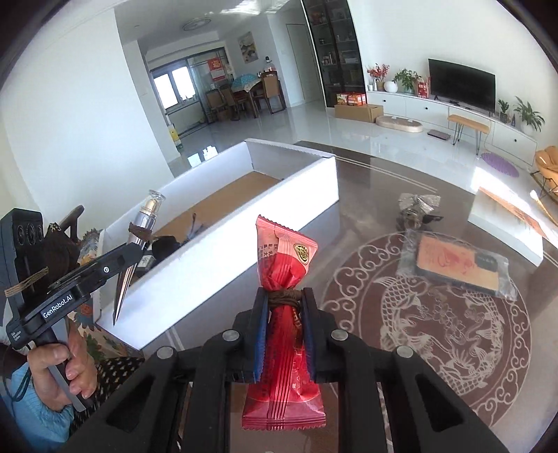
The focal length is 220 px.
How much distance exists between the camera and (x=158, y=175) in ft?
6.180

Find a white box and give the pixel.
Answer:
(506, 223)

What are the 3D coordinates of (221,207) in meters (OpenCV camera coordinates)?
(-0.147, -0.077, 0.503)

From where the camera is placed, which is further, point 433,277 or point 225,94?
point 225,94

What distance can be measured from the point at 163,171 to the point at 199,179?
178.7 cm

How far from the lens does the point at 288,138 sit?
2477 mm

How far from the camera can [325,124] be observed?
8.662 feet

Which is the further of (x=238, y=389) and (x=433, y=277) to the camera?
(x=433, y=277)

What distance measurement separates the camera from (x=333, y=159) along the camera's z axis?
1.204ft

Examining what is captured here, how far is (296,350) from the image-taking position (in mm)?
92

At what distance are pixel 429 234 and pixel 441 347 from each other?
19.1 cm

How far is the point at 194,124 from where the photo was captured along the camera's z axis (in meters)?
4.592

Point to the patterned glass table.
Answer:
[453, 331]

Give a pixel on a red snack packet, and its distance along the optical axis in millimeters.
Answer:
[284,265], 107 millimeters

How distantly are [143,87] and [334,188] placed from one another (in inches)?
137.59

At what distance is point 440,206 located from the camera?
1.126 ft

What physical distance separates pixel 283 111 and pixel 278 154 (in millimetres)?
4144

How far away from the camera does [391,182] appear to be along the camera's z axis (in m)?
0.431

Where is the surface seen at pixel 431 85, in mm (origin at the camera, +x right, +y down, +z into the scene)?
(1850, -1907, 1656)

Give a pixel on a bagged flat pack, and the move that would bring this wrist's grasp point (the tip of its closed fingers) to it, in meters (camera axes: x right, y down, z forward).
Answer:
[457, 261], offset (0.258, -0.003, 0.109)
